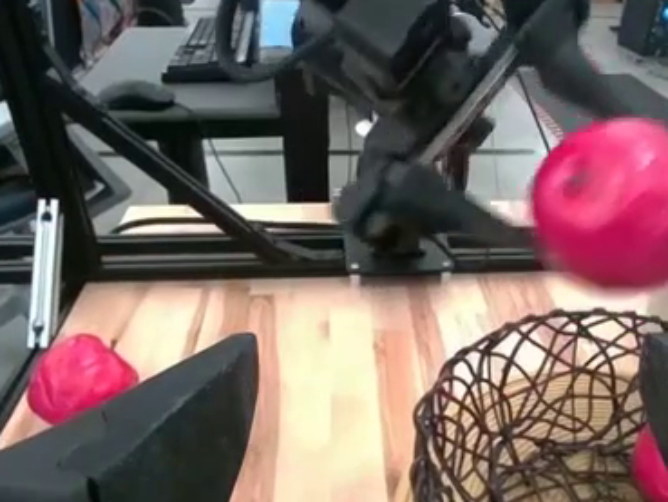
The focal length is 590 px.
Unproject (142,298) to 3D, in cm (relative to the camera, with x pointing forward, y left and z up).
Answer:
(67.8, 21.0, -5.3)

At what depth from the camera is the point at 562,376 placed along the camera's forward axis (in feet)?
1.656

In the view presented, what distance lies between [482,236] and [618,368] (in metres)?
0.308

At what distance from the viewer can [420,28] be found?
26.9cm

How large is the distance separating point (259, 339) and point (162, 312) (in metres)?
0.119

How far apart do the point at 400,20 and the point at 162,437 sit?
0.760 feet

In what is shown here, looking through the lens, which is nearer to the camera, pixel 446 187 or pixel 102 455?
pixel 102 455

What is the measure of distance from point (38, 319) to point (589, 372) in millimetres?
533

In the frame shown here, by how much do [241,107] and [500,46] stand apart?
30.34 inches

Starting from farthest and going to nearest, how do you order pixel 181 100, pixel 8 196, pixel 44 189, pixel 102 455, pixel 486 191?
pixel 486 191, pixel 8 196, pixel 181 100, pixel 44 189, pixel 102 455

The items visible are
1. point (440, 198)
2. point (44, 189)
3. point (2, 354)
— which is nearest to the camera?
point (440, 198)

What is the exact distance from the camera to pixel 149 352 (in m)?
0.603

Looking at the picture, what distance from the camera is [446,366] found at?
41.8 centimetres

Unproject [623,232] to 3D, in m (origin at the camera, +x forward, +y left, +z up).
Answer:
(0.237, -0.123, 0.008)

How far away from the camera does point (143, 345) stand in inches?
24.15

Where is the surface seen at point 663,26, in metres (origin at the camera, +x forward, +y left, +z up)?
(4.273, -2.531, 1.728)

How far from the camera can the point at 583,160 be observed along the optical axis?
0.821 ft

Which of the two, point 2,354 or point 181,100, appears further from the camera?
point 2,354

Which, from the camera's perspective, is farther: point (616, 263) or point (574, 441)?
point (574, 441)

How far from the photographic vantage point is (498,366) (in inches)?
21.39

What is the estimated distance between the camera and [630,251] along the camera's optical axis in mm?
238

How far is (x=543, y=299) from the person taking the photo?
65.2cm
